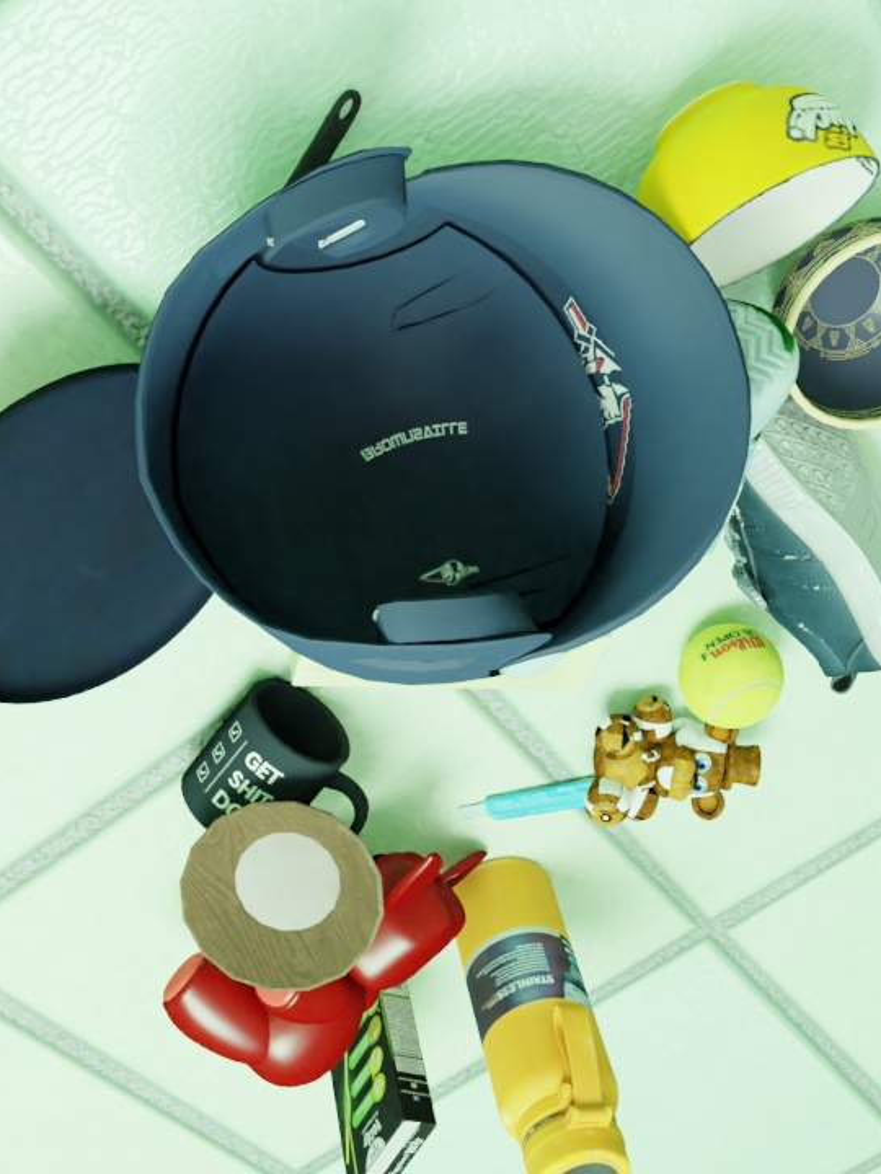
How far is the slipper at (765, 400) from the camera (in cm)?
79.6
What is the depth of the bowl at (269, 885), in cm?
86.4
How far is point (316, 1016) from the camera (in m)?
0.901
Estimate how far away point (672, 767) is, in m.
0.933
